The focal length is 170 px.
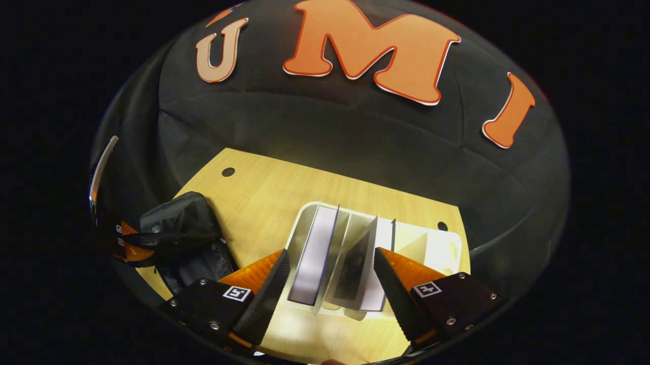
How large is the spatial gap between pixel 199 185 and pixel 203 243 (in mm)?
321

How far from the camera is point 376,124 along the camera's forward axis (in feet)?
1.200

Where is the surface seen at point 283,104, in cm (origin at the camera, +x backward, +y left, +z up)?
(-38.9, 12.1, 26.3)

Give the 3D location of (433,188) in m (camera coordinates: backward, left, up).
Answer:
(-0.498, -0.385, -0.005)

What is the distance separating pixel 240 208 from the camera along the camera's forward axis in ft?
1.519

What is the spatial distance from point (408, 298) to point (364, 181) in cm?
54.1

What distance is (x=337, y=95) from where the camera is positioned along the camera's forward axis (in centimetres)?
32.5

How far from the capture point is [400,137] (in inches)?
14.73

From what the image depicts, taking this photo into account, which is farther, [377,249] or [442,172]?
[442,172]

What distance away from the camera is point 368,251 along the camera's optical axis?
0.662 ft

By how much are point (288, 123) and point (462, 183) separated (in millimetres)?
619

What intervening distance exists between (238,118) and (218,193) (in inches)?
12.30

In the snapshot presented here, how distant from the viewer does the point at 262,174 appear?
577 mm

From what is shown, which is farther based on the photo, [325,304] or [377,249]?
[325,304]

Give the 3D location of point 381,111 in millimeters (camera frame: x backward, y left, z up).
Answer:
(-328, -127, 202)

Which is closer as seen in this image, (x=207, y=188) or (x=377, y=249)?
(x=377, y=249)

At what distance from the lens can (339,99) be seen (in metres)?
0.334

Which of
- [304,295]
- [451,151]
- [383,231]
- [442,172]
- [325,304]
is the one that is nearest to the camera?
[304,295]

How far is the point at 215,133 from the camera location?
1.874 ft

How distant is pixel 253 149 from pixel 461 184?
2.668 feet

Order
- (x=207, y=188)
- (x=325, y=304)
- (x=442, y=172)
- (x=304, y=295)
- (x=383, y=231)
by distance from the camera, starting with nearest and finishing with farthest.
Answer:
(x=304, y=295) → (x=383, y=231) → (x=325, y=304) → (x=442, y=172) → (x=207, y=188)

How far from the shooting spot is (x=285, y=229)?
1.419 feet

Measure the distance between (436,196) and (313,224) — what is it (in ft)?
1.823
